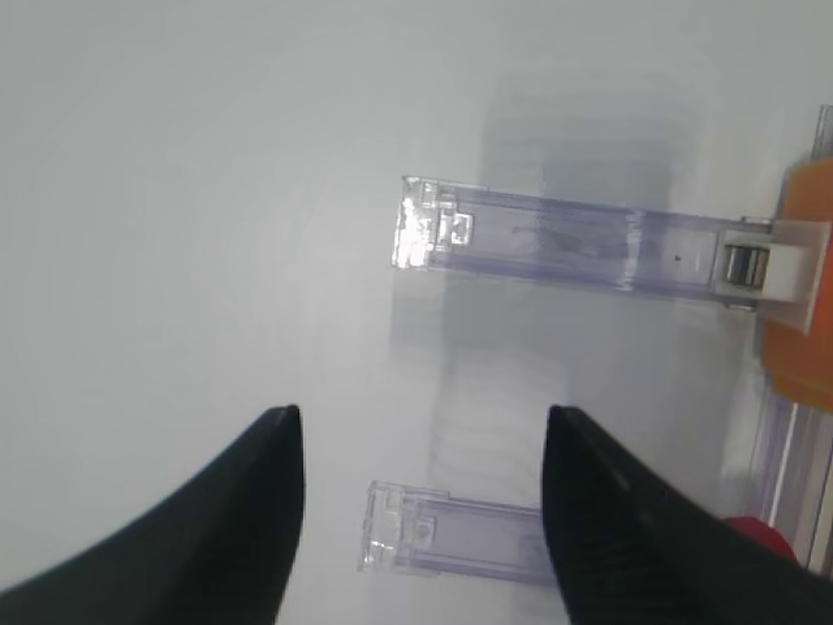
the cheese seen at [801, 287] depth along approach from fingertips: 0.105 m
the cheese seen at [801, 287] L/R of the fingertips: right
